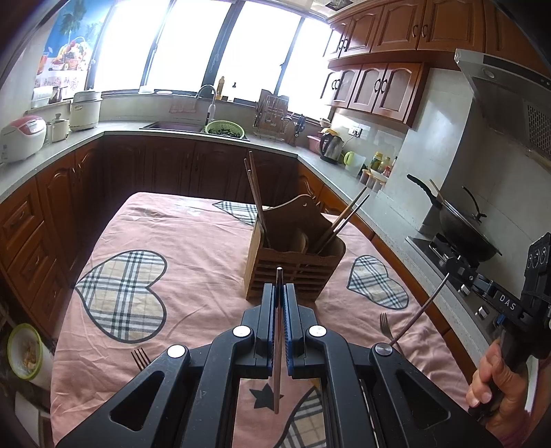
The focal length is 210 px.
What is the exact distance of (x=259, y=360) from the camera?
0.068m

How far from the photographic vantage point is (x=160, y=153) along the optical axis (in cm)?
123.4

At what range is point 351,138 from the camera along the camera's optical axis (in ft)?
5.653

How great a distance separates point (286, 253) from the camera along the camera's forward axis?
350 millimetres

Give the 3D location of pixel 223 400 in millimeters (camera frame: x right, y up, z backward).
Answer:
(-15, -46, -45)

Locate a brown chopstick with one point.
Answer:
(277,340)

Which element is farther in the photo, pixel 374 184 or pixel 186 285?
pixel 374 184

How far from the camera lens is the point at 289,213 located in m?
0.380

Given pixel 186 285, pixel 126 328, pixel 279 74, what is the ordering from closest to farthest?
1. pixel 126 328
2. pixel 186 285
3. pixel 279 74

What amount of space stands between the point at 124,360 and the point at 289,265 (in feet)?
1.040

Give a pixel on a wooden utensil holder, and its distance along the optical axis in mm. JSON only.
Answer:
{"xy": [295, 255], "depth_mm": 355}

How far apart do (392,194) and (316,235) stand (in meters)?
0.921

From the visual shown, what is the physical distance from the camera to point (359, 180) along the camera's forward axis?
1.359 m

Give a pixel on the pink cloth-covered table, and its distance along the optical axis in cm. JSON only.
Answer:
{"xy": [193, 261], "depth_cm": 42.9}

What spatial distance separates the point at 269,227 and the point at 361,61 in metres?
1.722

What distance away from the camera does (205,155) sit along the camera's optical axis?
4.389ft

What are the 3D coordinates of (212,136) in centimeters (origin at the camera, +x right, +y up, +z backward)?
(-43.3, 67.4, -129.9)

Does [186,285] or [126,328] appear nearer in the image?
[126,328]

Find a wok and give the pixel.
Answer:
(461, 220)

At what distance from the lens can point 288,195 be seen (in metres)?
1.608

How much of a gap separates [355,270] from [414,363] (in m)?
0.314
